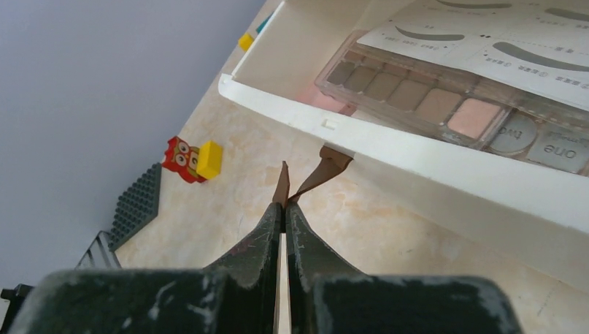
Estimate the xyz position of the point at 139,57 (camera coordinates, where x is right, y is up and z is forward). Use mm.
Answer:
(-299, 212, 604)

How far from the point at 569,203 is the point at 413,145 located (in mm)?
45

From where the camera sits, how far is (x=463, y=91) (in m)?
0.158

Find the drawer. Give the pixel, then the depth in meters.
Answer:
(422, 153), 0.106 meters

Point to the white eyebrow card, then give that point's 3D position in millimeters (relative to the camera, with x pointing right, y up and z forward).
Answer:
[495, 39], at (99, 62, 153)

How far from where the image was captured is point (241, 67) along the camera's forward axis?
0.229m

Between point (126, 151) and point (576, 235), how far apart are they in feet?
2.254

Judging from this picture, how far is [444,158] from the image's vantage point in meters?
0.100

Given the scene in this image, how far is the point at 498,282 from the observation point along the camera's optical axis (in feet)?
0.660

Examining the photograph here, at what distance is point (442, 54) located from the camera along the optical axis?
168mm

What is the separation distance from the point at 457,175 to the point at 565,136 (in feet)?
0.216

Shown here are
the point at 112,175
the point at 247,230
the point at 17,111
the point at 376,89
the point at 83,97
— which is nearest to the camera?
the point at 376,89

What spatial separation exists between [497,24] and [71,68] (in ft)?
2.071

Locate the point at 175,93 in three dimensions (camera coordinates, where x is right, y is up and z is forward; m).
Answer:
(-0.251, 0.154, 0.663)

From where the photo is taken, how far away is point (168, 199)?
1.725 feet

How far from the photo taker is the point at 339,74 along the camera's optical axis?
0.230 m

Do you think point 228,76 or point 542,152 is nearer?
point 542,152

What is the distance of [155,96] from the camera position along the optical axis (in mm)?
640

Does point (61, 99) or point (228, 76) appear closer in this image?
point (228, 76)

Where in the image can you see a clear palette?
(422, 98)
